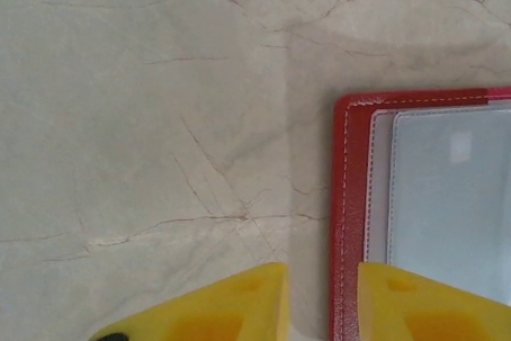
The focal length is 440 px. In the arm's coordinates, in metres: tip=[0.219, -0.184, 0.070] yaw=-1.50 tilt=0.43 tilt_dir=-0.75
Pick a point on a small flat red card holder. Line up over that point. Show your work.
Small flat red card holder: at (347, 230)
Where the gripper would land: (268, 200)
Offset right in the image ≈ 0.024 m
Offset up in the image ≈ -0.011 m
Image right, in the arm's axes = (cos(yaw), sin(yaw)) = (cos(-1.50), sin(-1.50)) = (0.071, -0.997)
Image up, in the arm's axes = (-sin(yaw), cos(yaw)) = (0.997, 0.071)
Move = offset right × image right + offset up × image up = 0.024 × (0.071, -0.997) + (-0.011) × (0.997, 0.071) = (-0.009, -0.025) m
Target = tip + move = (0.219, -0.184) + (-0.009, -0.025) = (0.210, -0.209) m
Distance to move = √((-0.009)² + (-0.025)²) = 0.027 m
Lined up to begin with (within 0.02 m)? 0.027 ≥ 0.02, so no
